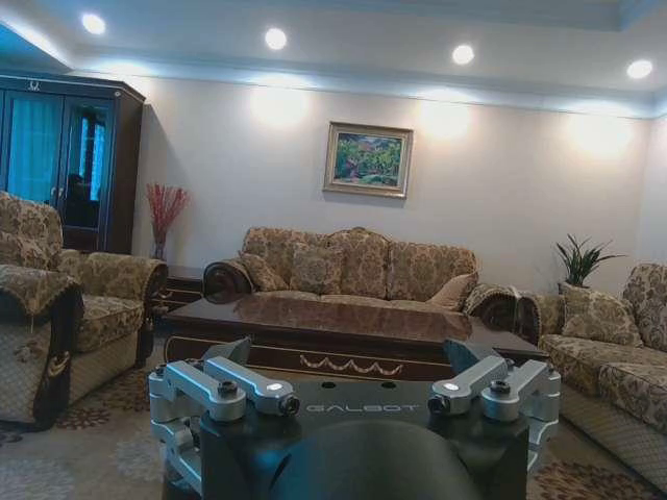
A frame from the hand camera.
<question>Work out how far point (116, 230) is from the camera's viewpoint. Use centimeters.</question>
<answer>369.9 cm</answer>
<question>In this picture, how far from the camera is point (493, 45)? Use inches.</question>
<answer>127.4 in</answer>
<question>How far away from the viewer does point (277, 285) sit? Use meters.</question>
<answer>3.228 m</answer>
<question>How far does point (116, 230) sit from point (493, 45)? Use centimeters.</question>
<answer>359.2 cm</answer>
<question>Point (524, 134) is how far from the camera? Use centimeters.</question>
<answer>385.0 cm</answer>
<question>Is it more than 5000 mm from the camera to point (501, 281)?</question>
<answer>no</answer>
